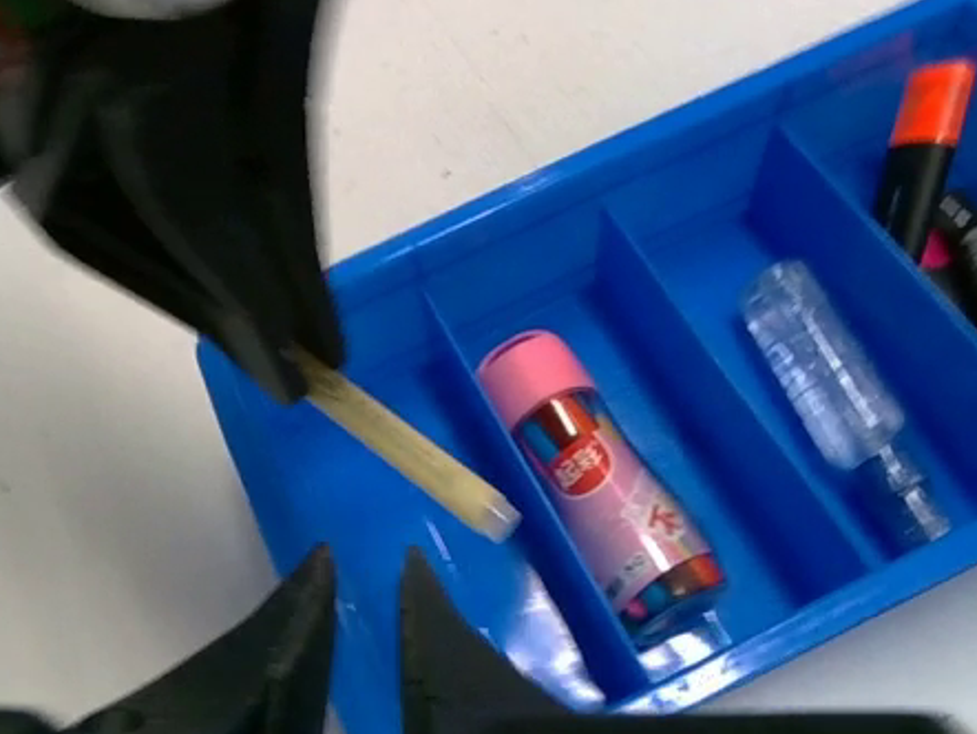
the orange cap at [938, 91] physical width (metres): 0.024
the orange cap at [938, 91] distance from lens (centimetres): 34.9
